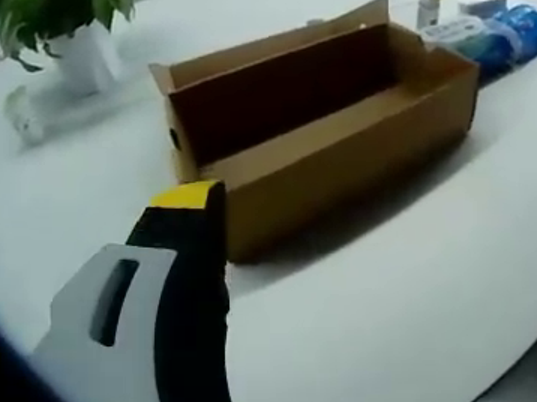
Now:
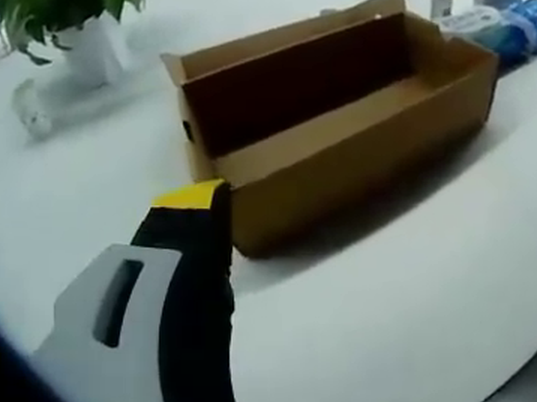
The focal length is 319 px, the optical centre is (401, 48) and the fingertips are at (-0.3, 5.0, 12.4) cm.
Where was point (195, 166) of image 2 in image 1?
[182, 173]
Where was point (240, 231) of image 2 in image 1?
[234, 232]
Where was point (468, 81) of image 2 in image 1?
[448, 91]
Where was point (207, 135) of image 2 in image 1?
[194, 144]
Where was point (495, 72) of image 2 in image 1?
[477, 82]
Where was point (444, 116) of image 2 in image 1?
[425, 125]
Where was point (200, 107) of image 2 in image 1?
[187, 116]
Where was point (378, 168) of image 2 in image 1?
[360, 176]
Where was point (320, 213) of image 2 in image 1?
[303, 220]
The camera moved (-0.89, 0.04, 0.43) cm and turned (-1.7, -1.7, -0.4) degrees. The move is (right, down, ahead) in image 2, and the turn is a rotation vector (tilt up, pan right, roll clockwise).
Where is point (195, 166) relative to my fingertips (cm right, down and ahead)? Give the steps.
Same point in image 1: (182, 173)
Lens distortion: too large to triangulate
Depth by eye ≈ 18.1 cm
Right of the camera ≈ -14.7 cm
Down from the camera ≈ 8.4 cm
Offset = (right, down, depth) − fingertips = (-14.7, 8.4, 18.1) − (-0.3, 5.0, 12.4) = (-14.4, 3.4, 5.7) cm
Is that point where the fingertips would close? no
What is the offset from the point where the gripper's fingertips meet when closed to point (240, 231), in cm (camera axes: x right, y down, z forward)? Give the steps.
Same point in image 1: (234, 232)
Lens distortion: too large to triangulate
Depth by eye ≈ 18.2 cm
Right of the camera ≈ -11.7 cm
Down from the camera ≈ 13.4 cm
Offset = (right, down, depth) − fingertips = (-11.7, 13.4, 18.2) − (-0.3, 5.0, 12.4) = (-11.4, 8.4, 5.8) cm
Is that point where the fingertips would close? no
